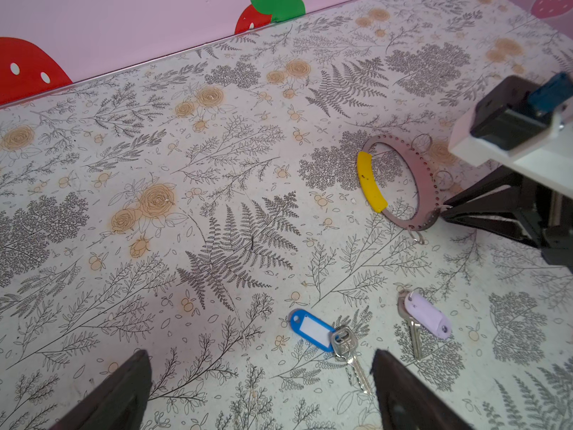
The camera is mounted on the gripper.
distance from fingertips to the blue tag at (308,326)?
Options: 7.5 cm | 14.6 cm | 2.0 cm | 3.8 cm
14.6 cm

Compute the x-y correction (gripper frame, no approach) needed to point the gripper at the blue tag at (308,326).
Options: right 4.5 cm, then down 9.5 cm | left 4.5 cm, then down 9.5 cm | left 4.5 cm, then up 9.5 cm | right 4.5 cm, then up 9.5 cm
right 4.5 cm, then down 9.5 cm

